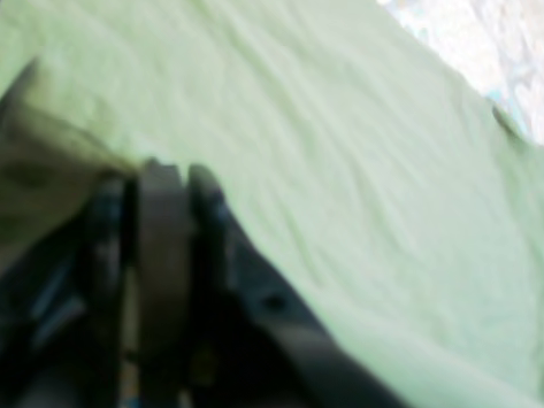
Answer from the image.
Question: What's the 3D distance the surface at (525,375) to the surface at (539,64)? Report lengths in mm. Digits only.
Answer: 349

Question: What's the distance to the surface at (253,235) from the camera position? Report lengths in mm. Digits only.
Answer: 348

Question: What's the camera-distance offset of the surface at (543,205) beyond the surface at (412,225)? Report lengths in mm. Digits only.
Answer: 154

